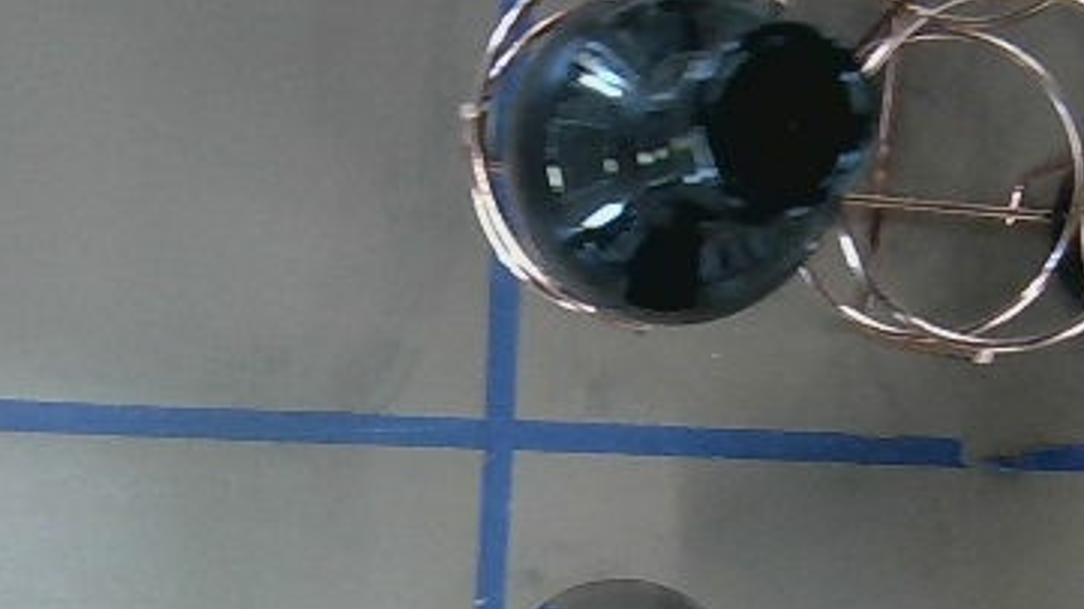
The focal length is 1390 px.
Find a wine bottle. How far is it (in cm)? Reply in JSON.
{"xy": [692, 130], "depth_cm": 19.3}
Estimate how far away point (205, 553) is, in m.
0.451
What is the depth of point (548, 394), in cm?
45.0
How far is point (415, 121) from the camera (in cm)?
43.3
